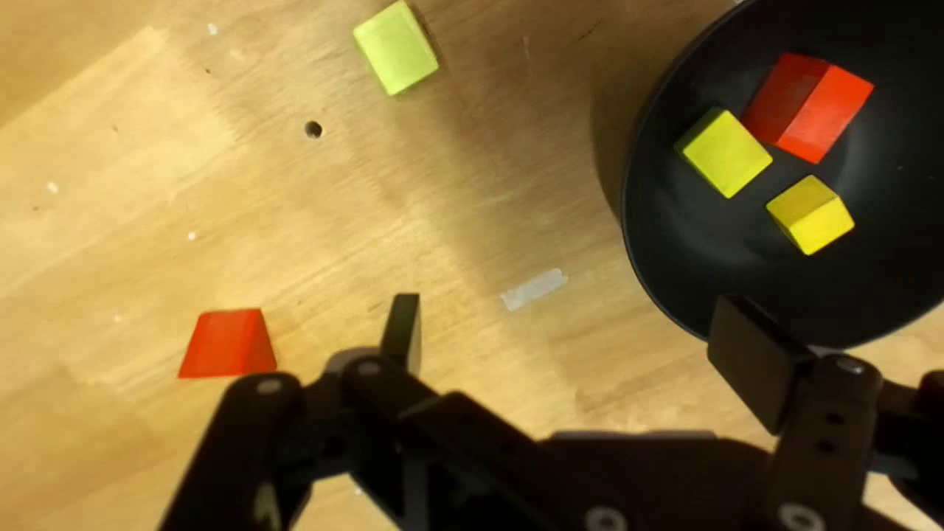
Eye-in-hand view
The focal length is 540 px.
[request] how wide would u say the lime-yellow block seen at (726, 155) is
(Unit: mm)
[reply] 39 mm
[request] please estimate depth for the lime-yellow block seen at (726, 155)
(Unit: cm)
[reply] 26.8 cm
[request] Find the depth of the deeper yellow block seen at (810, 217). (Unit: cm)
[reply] 28.0 cm
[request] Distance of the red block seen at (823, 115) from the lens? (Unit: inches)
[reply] 9.8 in
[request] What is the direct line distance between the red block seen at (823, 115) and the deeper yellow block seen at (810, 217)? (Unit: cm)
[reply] 5.6 cm
